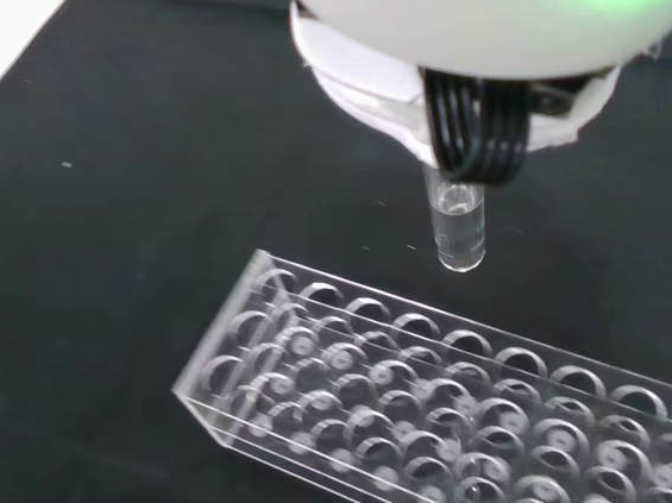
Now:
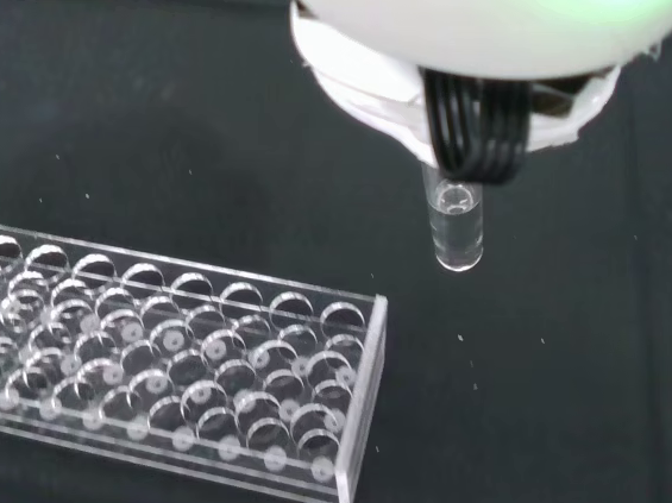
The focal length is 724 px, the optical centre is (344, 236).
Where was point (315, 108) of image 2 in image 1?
[667, 162]
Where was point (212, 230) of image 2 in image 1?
[555, 293]
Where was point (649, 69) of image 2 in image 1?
out of view
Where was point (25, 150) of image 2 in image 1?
[355, 188]
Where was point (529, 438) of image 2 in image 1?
out of view
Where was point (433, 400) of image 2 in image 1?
out of view
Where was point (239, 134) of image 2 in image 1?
[579, 187]
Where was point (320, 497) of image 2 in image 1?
out of view
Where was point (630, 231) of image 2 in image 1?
out of view
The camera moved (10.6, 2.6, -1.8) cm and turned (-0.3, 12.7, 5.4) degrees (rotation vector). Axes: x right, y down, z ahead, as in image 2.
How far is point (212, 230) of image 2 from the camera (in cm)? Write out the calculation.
Match in image 1: (555, 293)
Lens distortion: small
Corrected for the turn = (555, 293) rotated by (0.3, -12.7, -5.4) degrees = (393, 275)
Disparity in x = 393 - 212 = 181 px
Pixels from centre = 393 - 344 = 49 px
Depth = (focal length × move right - pixels from centre × move ahead) / disparity = (724 × 10.6 - 49 × (-1.8)) / 181 = (7674.4 - (-88.2)) / 181 = 7762.6 / 181 = 42.9 cm
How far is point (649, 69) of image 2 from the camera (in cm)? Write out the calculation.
Match in image 1: out of view, so can't triangulate
Depth by eye ≈ 50.4 cm
